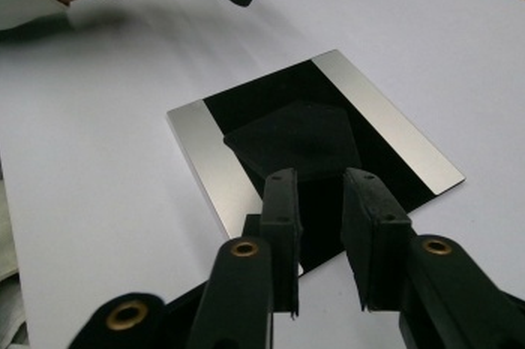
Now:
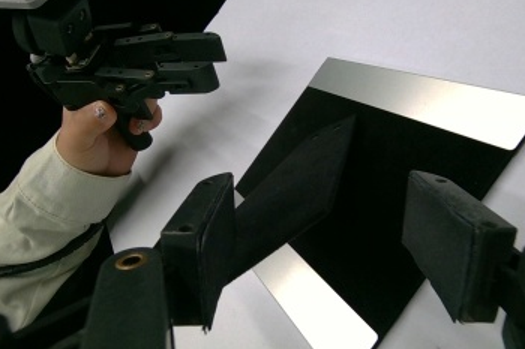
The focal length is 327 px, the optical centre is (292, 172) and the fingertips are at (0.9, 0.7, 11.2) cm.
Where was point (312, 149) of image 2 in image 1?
[311, 115]
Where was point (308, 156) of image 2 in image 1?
[311, 120]
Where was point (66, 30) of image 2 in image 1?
out of view
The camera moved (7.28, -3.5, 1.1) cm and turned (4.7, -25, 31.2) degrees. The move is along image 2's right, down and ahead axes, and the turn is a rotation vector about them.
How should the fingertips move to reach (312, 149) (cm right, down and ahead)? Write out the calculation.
Match in image 1: (311, 115)
Lens distortion: small
Corrected for the turn = (311, 115) rotated by (-4.7, 25, -31.2) degrees = (429, 94)
Shift in x = 429 − 312 = 117 px
Pixels from centre = 429 − 292 = 137 px
Depth = (focal length × move right − pixels from centre × move ahead) ÷ shift = (327 × 7.28 − 137 × 1.1) ÷ 117 = (2380.56 − 150.7) ÷ 117 = 2229.86 ÷ 117 = 19.1 cm
Right of the camera = (x − centre x) × depth ÷ focal length = (312 − 292) × 19.1 ÷ 327 = 1.2 cm
Down from the camera = (y − centre y) × depth ÷ focal length = (149 − 172) × 19.1 ÷ 327 = -1.3 cm
Offset = (right, down, depth) − fingertips = (1.2, -1.3, 19.1) − (0.9, 0.7, 11.2) = (0.3, -2.0, 7.9) cm
Between the fingers? no
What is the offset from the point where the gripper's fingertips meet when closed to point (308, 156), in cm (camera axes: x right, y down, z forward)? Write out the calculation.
Match in image 1: (311, 120)
Lens distortion: small
Corrected for the turn = (311, 120) rotated by (-4.7, 25, -31.2) degrees = (432, 99)
Shift in x = 432 − 308 = 124 px
Pixels from centre = 432 − 292 = 140 px
Depth = (focal length × move right − pixels from centre × move ahead) ÷ shift = (327 × 7.28 − 140 × 1.1) ÷ 124 = (2380.56 − 154) ÷ 124 = 2226.56 ÷ 124 = 18.0 cm
Right of the camera = (x − centre x) × depth ÷ focal length = (308 − 292) × 18.0 ÷ 327 = 0.9 cm
Down from the camera = (y − centre y) × depth ÷ focal length = (156 − 172) × 18.0 ÷ 327 = -0.9 cm
Offset = (right, down, depth) − fingertips = (0.9, -0.9, 18.0) − (0.9, 0.7, 11.2) = (0.0, -1.6, 6.8) cm
Between the fingers? no
